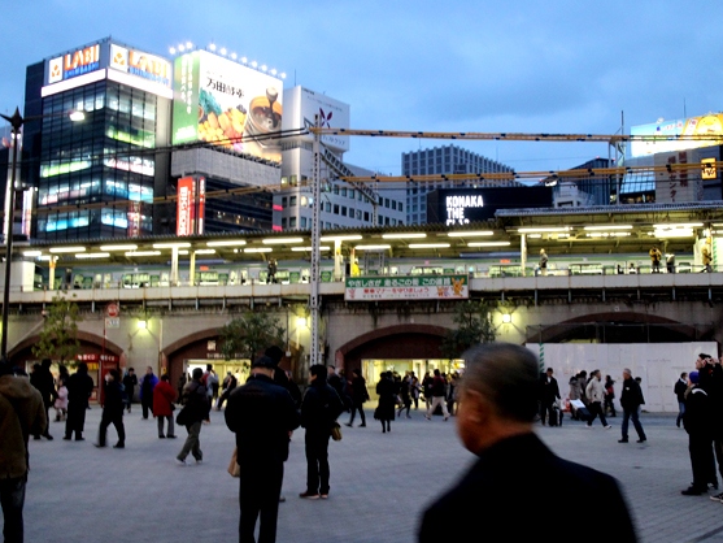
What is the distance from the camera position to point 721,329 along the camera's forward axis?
34573mm

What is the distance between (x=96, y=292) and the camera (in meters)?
43.1

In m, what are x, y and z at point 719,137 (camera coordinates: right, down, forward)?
(24.68, -9.25, 57.87)

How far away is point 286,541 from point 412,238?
108 ft

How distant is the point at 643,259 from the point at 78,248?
97.2 ft

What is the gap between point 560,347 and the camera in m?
29.6

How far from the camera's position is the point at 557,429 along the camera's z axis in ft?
73.7

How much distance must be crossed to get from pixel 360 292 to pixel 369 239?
12.9 ft

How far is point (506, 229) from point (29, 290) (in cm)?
2491

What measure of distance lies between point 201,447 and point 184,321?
84.0ft

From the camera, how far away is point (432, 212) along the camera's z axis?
2585 inches

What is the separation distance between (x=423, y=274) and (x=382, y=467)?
24.1m

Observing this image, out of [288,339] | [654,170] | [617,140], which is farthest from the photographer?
[654,170]

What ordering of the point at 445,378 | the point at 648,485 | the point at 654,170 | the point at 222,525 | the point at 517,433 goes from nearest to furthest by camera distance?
the point at 517,433
the point at 222,525
the point at 648,485
the point at 445,378
the point at 654,170

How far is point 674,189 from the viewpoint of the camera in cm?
6985

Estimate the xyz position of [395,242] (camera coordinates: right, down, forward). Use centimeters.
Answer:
(166, -144, 4171)

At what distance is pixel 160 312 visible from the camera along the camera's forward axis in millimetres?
42365

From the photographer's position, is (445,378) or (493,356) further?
(445,378)

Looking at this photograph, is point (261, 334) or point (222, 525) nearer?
point (222, 525)

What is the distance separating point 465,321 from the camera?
117ft

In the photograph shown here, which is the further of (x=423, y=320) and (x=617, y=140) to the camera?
(x=617, y=140)

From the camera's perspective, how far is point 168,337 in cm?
4218

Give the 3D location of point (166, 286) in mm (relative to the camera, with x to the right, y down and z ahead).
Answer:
(-9601, 735, 42093)
